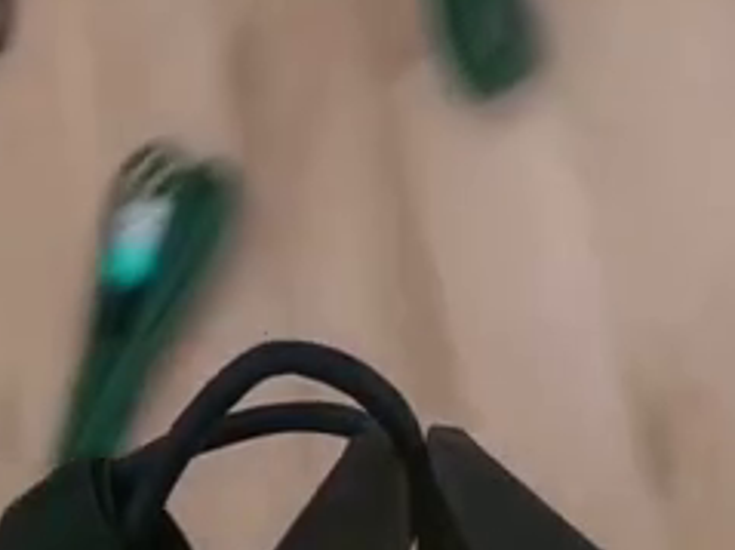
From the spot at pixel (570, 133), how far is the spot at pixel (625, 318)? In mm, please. I'd say 51 mm.
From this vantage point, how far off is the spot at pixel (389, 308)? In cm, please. The depth is 27.7 cm.
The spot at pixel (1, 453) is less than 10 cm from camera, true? no
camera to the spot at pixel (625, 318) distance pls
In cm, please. 25.5 cm from the camera.
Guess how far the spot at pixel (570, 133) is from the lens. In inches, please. Estimated at 10.6 in.
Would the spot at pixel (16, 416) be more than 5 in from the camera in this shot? yes
